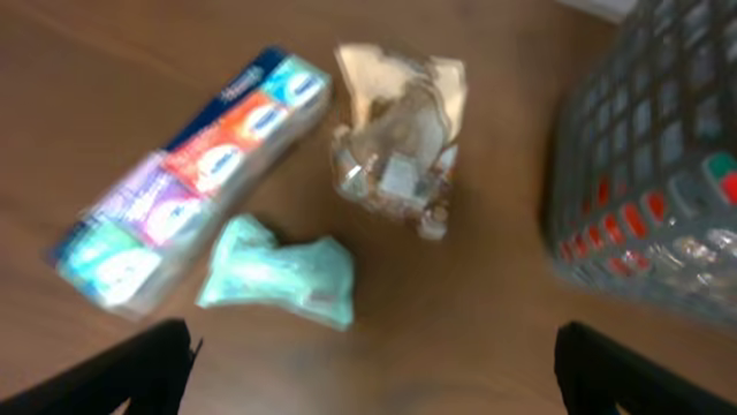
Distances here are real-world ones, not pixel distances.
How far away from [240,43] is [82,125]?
0.613 feet

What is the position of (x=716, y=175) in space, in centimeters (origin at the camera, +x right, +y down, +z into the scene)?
(16.7, -1.6, 17.9)

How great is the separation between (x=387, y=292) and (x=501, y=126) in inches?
9.23

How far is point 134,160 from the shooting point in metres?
0.37

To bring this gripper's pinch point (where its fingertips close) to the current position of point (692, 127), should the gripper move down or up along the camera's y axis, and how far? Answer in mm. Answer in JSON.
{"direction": "up", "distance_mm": 77}

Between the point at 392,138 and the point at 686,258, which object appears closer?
the point at 686,258

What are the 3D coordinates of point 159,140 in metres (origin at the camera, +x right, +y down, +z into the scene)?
(-0.217, -0.070, 0.380)

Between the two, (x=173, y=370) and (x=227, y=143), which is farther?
(x=227, y=143)

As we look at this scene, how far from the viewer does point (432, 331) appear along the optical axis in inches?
13.47

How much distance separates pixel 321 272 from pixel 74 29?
0.41 metres

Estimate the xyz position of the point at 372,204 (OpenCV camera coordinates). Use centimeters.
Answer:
(0.2, -0.4, 37.9)

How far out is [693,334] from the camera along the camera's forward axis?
1.206 ft

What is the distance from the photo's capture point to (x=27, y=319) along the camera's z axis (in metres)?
0.31

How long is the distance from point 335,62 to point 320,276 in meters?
0.26

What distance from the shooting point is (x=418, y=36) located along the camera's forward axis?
0.47 m

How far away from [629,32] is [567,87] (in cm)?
17.4

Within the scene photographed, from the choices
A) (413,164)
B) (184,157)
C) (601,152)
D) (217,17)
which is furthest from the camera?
(217,17)

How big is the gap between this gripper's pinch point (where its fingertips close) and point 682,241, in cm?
21.1

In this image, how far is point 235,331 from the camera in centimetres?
32.5

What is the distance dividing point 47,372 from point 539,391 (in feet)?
1.36

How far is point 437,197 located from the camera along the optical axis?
38.5 cm

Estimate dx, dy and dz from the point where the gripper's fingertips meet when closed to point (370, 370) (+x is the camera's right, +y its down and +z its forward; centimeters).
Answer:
(0.0, 10.8, 23.0)

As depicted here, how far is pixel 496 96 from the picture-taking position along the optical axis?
0.45m

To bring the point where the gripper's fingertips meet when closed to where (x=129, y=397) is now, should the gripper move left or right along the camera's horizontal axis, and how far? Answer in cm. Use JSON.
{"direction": "left", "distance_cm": 4.7}

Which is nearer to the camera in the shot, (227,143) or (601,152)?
(601,152)

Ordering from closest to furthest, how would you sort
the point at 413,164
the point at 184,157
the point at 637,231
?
the point at 637,231 → the point at 184,157 → the point at 413,164

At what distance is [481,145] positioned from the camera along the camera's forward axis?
0.42m
